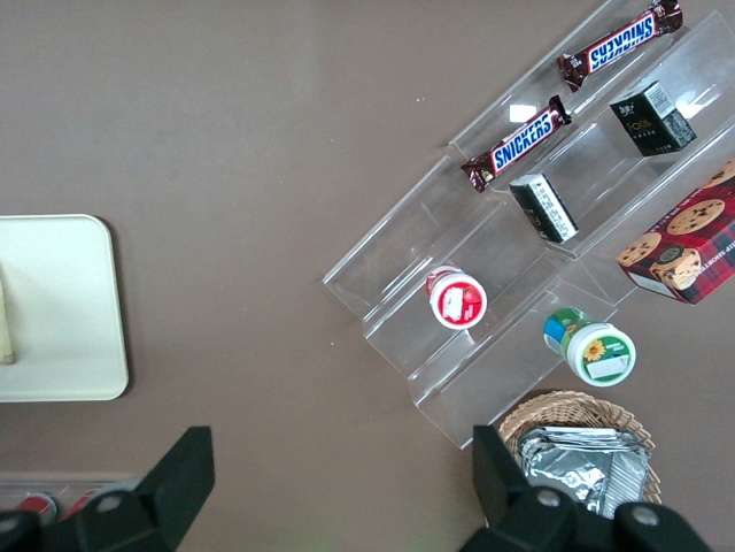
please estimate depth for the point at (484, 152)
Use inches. 22.3 inches
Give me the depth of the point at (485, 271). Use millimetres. 607 millimetres
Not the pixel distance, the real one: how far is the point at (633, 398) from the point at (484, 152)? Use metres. 0.403 metres
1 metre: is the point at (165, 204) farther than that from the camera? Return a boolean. false
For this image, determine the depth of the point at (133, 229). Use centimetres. 60.7 centimetres
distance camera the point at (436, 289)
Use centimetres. 41.8 centimetres
